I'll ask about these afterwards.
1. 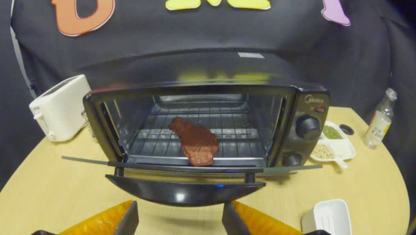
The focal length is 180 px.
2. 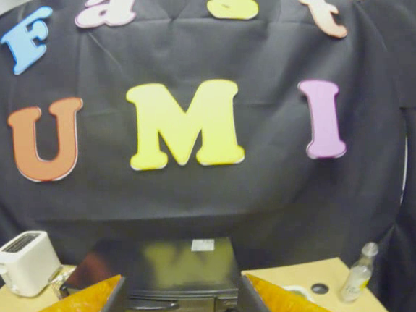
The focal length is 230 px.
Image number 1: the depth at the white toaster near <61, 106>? Depth: 37.2 centimetres.
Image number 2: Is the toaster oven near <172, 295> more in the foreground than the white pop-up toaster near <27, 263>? Yes.
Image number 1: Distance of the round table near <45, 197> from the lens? Depth: 21.9 centimetres.
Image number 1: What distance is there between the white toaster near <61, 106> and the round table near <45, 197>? The distance is about 29.0 centimetres.
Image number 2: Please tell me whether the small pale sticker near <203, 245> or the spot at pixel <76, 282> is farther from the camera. That's the small pale sticker near <203, 245>.
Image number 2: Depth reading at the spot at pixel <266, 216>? Estimated at 73.2 centimetres.
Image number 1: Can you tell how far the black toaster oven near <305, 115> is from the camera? Roughly 21.0 centimetres from the viewpoint.
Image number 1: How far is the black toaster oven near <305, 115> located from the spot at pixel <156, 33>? Somewhere around 53.2 centimetres.
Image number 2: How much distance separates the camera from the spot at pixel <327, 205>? The spot at pixel <327, 205> sits about 75.2 centimetres away.
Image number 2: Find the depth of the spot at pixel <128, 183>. The camera is 69.6 centimetres from the spot at pixel <128, 183>.
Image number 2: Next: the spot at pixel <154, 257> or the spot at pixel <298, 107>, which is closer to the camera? It looks like the spot at pixel <154, 257> is nearer.
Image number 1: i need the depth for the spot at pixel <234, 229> 10.3 centimetres, roughly.
